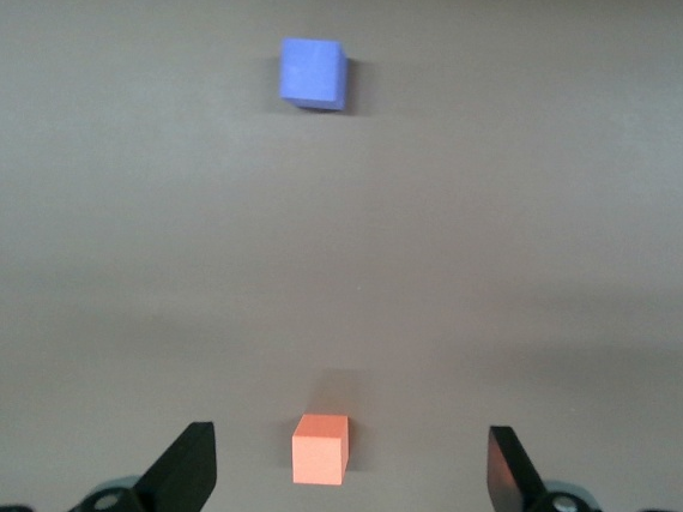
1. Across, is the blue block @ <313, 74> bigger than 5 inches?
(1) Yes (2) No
2
